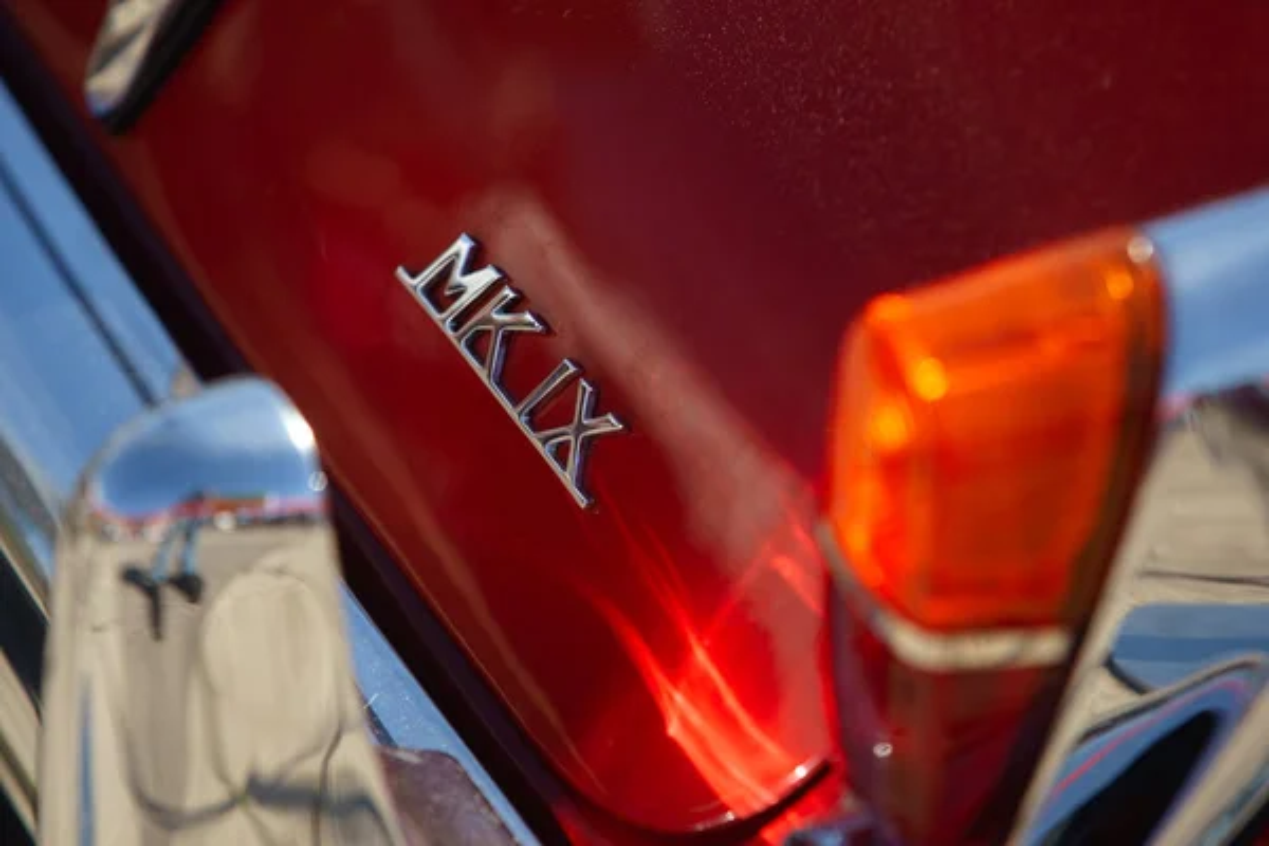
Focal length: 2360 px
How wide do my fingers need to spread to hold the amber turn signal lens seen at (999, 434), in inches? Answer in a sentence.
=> That'd be about 2.4 inches.
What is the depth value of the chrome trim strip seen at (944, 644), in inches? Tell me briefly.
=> Close to 18.7 inches.
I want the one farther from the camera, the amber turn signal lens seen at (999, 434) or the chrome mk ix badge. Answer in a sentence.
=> The more distant is the chrome mk ix badge.
